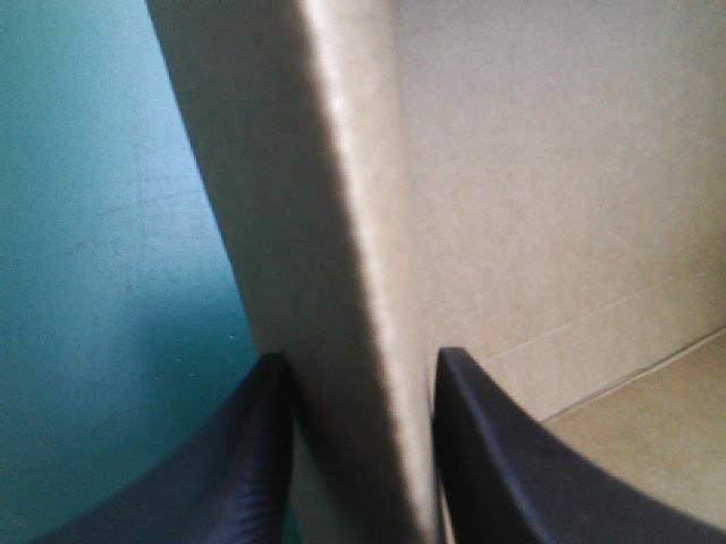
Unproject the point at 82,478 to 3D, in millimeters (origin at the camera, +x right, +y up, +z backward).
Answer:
(-132, -113, -271)

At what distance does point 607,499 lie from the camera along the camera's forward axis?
0.215 ft

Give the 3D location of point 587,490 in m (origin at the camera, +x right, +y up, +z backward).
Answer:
(0.027, -0.030, -0.068)

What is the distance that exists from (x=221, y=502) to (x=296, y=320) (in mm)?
45

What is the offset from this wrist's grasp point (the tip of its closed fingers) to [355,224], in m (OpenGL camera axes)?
(-0.002, 0.034, 0.035)

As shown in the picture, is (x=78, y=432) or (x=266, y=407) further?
(x=78, y=432)

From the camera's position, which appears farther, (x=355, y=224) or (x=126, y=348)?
(x=126, y=348)

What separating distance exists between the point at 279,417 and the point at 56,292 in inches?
9.40

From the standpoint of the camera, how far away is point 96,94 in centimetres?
32.9

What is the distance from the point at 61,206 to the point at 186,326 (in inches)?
3.64

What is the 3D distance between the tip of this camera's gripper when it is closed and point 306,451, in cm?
2.1

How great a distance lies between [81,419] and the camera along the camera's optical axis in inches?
10.96

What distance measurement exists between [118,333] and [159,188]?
0.086 metres

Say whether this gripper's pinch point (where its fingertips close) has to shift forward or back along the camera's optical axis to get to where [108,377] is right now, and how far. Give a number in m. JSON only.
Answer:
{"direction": "forward", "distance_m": 0.168}

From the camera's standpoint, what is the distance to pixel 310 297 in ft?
0.331

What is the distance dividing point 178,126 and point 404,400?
29.2 centimetres

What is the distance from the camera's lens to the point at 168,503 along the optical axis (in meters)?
0.066

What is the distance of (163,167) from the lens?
1.088 ft

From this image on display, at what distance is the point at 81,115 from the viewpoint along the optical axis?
0.322m

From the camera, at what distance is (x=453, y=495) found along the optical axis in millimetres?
103

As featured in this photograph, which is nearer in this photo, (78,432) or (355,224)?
(355,224)

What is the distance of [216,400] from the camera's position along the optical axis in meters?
0.304

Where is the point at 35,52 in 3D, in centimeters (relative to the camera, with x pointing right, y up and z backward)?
(-18.4, 10.9, -32.3)

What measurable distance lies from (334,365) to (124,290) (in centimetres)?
23.6

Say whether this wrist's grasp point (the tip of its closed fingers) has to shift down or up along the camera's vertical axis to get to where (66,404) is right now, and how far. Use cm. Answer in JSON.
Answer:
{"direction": "down", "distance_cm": 4.7}
